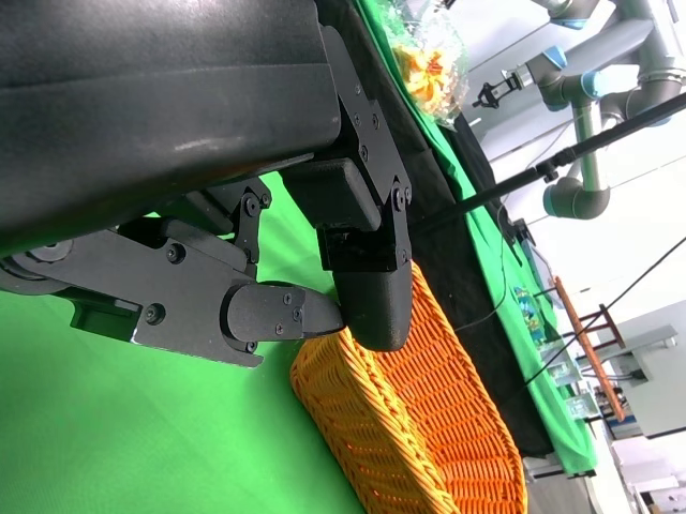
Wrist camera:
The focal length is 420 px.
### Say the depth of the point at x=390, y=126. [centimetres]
79.6 centimetres from the camera.

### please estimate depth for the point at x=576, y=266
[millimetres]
1737 millimetres, roughly.

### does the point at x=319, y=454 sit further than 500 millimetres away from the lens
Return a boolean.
False

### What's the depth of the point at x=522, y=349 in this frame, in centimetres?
86.5 centimetres or so.

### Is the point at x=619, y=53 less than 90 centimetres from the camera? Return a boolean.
False

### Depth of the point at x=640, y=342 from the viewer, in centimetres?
The camera is 126.4 centimetres from the point at x=640, y=342.

